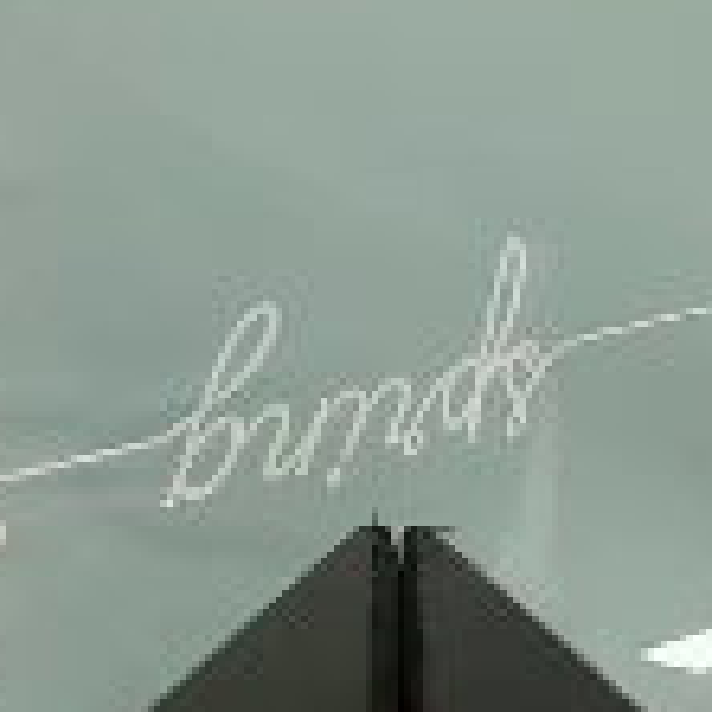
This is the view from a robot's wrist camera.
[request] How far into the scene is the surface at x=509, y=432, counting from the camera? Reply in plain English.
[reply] The picture puts the surface at x=509, y=432 at a depth of 13.7 inches.
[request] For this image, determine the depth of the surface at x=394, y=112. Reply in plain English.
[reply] Seen from the camera, the surface at x=394, y=112 lies at a depth of 12.7 inches.
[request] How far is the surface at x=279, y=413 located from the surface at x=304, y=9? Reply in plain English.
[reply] As the crow flies, the surface at x=279, y=413 to the surface at x=304, y=9 is 3.2 inches.
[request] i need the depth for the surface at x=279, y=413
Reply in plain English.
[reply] Measured from the camera, the surface at x=279, y=413 is 12.5 inches away.
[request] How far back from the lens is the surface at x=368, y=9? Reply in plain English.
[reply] The estimated depth of the surface at x=368, y=9 from the camera is 12.4 inches.
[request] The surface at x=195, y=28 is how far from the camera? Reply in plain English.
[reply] Along the camera's viewing axis, the surface at x=195, y=28 is 11.7 inches out.
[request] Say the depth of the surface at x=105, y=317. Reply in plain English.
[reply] Judging by eye, the surface at x=105, y=317 is 11.6 inches from the camera.
